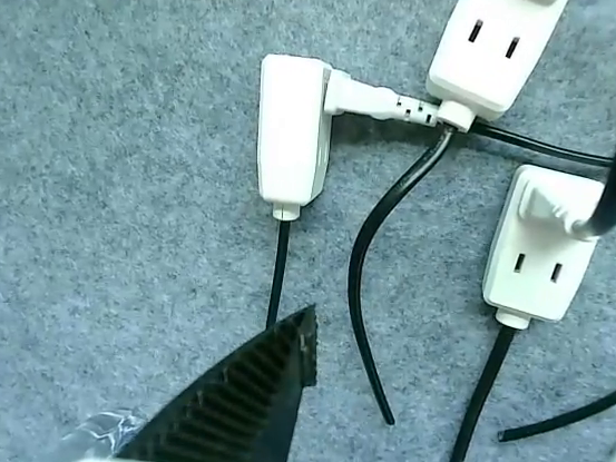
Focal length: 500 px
### The plug at pixel (537, 264) — real length?
Looks like 5.4 cm.

### Camera distance of the plug at pixel (537, 264)?
Looks like 16.2 cm.

